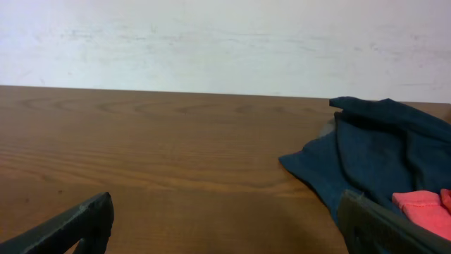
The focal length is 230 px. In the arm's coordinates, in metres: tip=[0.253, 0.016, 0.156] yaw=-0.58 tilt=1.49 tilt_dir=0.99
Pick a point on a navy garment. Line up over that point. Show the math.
Navy garment: at (382, 155)
Where the gripper would land: below the picture
Gap right in the picture ≈ 0.235 m
Gap up in the picture ≈ 0.208 m
Picture right, in the arm's axes = (cos(yaw), sin(yaw)) = (cos(-0.58), sin(-0.58)) = (0.836, -0.548)
Picture up, in the arm's axes = (-sin(yaw), cos(yaw)) = (0.548, 0.836)
Move = gap right · picture right + gap up · picture up = 0.235 · (0.836, -0.548) + 0.208 · (0.548, 0.836) = (0.310, 0.045) m
Target = tip + move = (0.253, 0.016) + (0.310, 0.045) = (0.563, 0.061) m
Distance to move = √(0.310² + 0.045²) = 0.313 m
Lined up to begin with (within 0.02 m)? 0.313 ≥ 0.02, so no
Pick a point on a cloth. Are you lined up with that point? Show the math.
Cloth: at (418, 203)
Where the gripper would land: below the picture
Gap right in the picture ≈ 0.228 m
Gap up in the picture ≈ 0.123 m
Picture right, in the arm's axes = (cos(yaw), sin(yaw)) = (cos(-0.58), sin(-0.58)) = (0.836, -0.548)
Picture up, in the arm's axes = (-sin(yaw), cos(yaw)) = (0.548, 0.836)
Move = gap right · picture right + gap up · picture up = 0.228 · (0.836, -0.548) + 0.123 · (0.548, 0.836) = (0.258, -0.022) m
Target = tip + move = (0.253, 0.016) + (0.258, -0.022) = (0.511, -0.006) m
Distance to move = √(0.258² + (-0.022)²) = 0.259 m
Lined up (within 0.02 m)? 0.259 ≥ 0.02, so no
